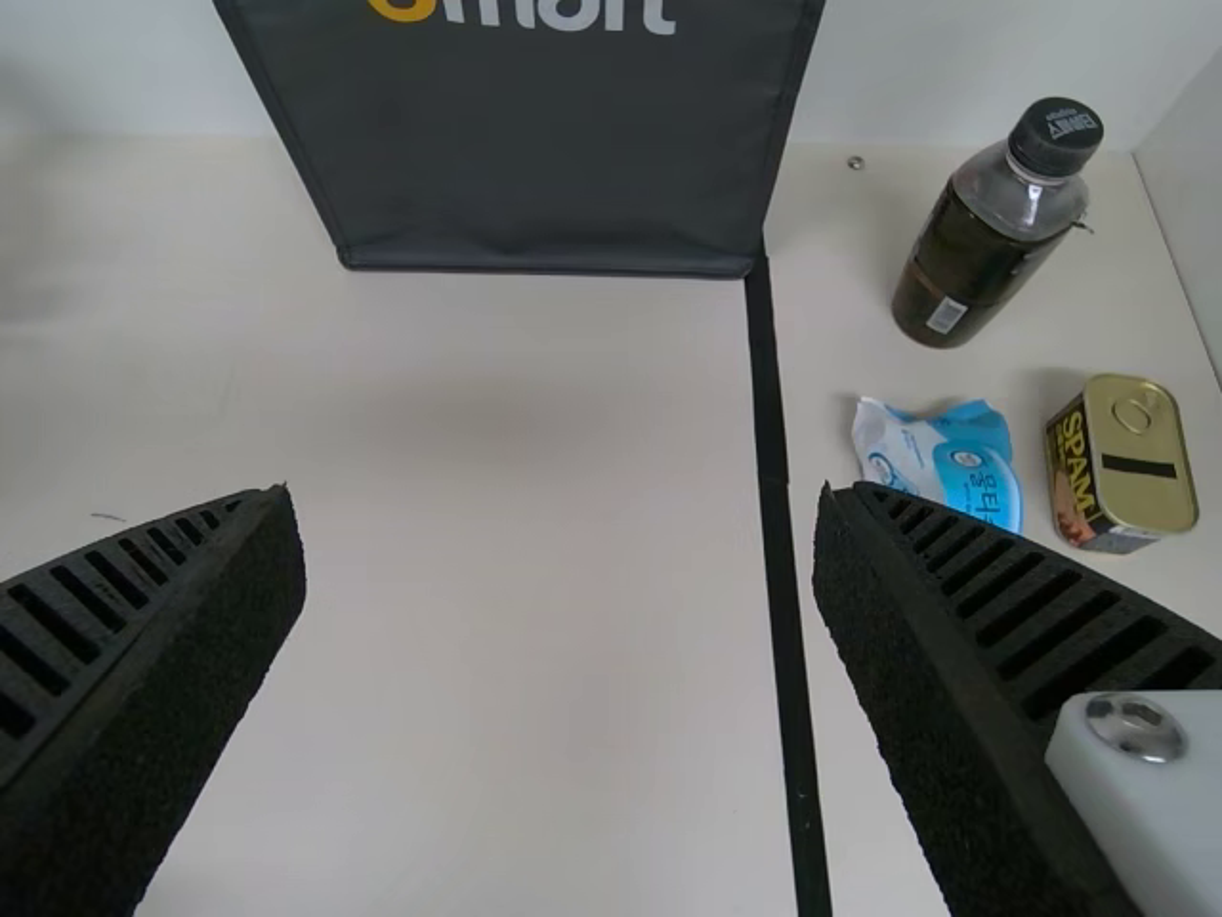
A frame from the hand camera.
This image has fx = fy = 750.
Sharing only one half of the picture, right or left, which half would mostly leave out the dark bottle @ (982, 232)? Answer: left
Which side of centre, left or right, is the only one the dark bottle @ (982, 232) is absent from? Answer: left
If something struck the blue-white pack on its left as seen in the photo, would the blue-white pack move toward the middle or the edge of the frame? Answer: the edge
